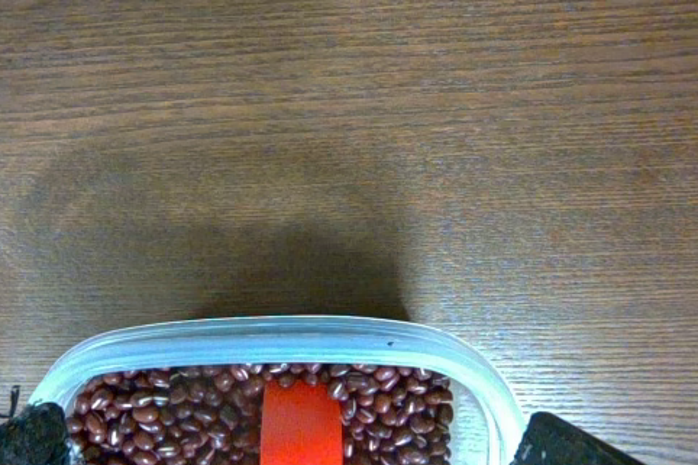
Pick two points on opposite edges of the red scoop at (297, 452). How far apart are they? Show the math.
Real span ≈ 2.8 cm
Opposite edges: (262, 451), (343, 454)
Apparent span = sqrt((343 - 262)^2 + (454 - 451)^2) = 81 px
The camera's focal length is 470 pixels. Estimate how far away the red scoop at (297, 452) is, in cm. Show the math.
Distance = focal length * real span / apparent span = 470 * 2.8 / 81 = 16.2 cm
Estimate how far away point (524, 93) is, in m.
0.190
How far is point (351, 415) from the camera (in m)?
0.172
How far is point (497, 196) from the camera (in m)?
0.199
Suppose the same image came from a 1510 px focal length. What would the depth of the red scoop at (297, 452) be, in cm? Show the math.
Distance = focal length * real span / apparent span = 1510 * 2.8 / 81 = 52.2 cm
